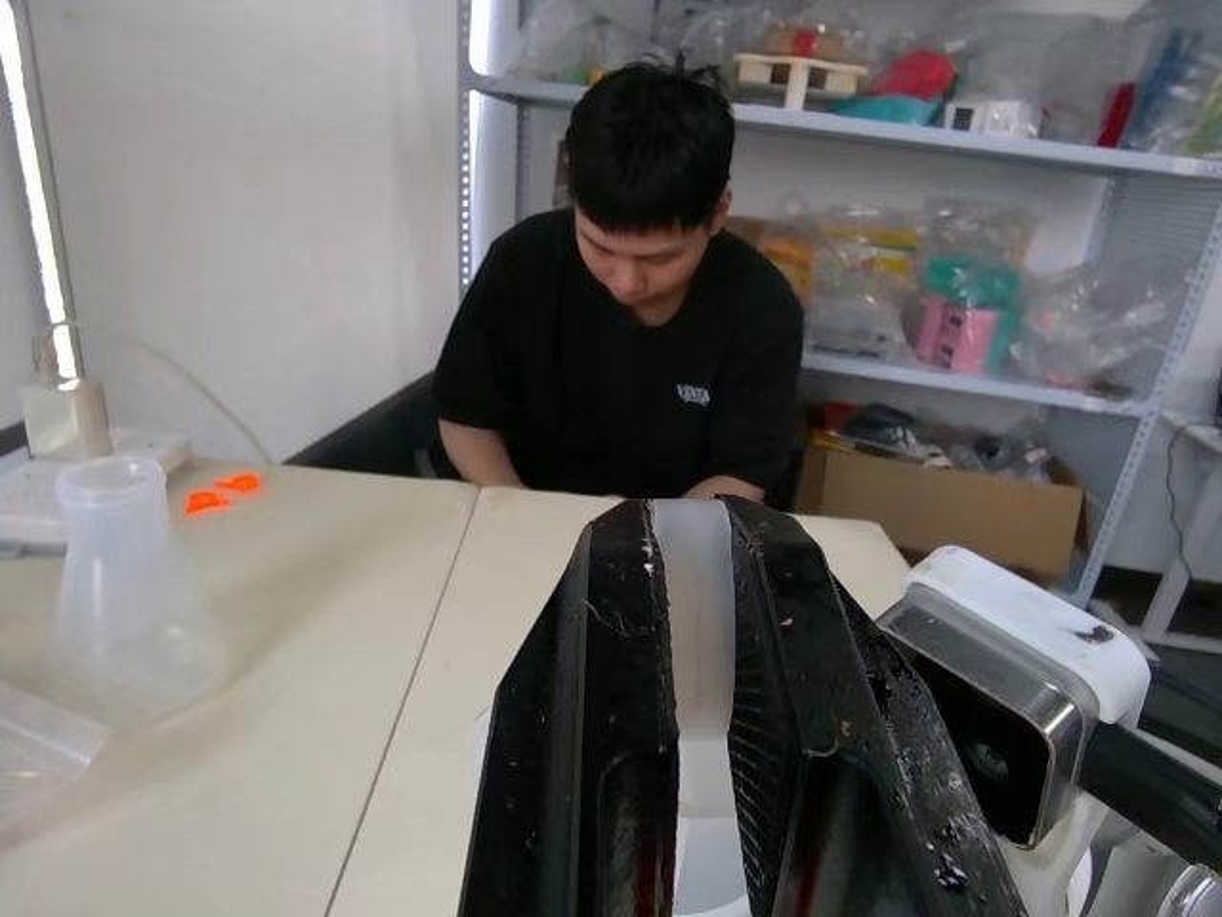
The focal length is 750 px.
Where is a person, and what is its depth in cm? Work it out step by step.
Pixel: (642, 344)
Endpoints: (482, 264), (790, 288)
Apparent size = sqrt((790 - 482)^2 + (288 - 264)^2) = 309 px
Actual size: about 39.4 cm
Depth = focal length * actual size / apparent size = 750 * 39.4 / 309 = 95.6 cm
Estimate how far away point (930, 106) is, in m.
1.458
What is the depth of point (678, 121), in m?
0.732
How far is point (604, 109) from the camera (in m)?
0.737
